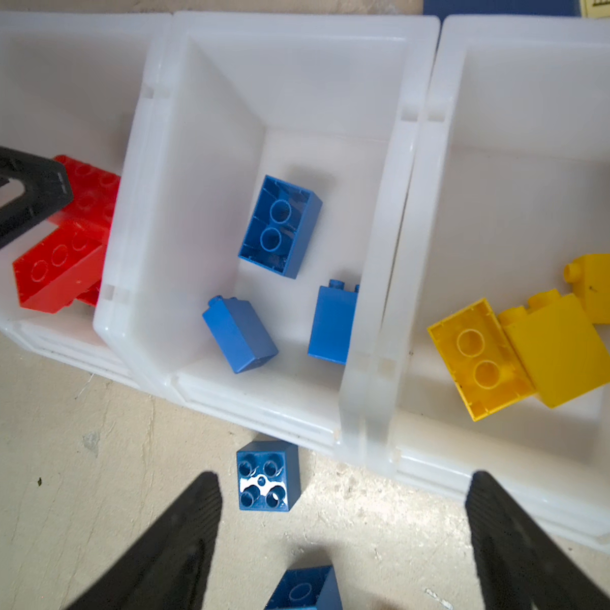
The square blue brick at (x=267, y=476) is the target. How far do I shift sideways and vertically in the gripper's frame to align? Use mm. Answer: left: 42 mm and down: 85 mm
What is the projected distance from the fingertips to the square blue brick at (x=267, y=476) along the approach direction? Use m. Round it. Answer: 0.07 m
